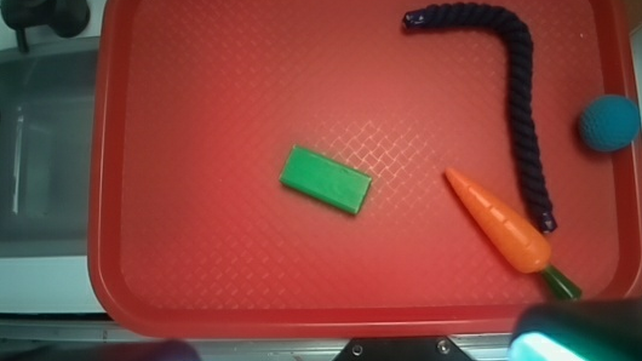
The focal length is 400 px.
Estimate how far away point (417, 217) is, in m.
0.296
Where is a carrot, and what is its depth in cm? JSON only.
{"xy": [498, 222], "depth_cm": 28.5}
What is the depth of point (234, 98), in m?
0.301
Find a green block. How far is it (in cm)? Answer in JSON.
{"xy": [325, 178], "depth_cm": 28.6}
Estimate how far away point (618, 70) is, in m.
0.297
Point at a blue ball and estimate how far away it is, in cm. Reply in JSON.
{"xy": [607, 122], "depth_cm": 28.0}
